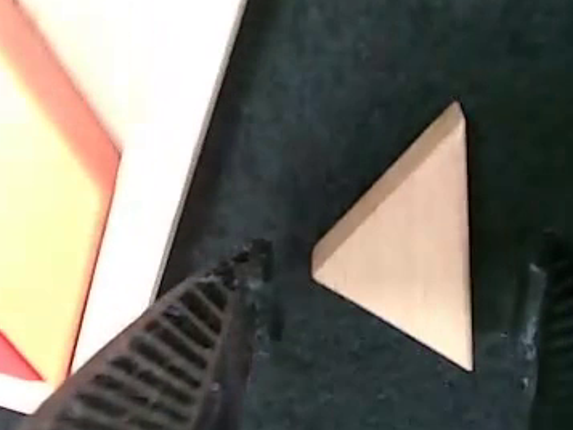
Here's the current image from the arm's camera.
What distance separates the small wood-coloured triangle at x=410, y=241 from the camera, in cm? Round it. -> 12 centimetres
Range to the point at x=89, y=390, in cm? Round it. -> 10 centimetres
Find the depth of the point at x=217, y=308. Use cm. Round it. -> 11 centimetres
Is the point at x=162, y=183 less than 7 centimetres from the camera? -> no
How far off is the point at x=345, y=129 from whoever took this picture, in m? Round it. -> 0.12 metres
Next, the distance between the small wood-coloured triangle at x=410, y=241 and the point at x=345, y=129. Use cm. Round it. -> 2 centimetres
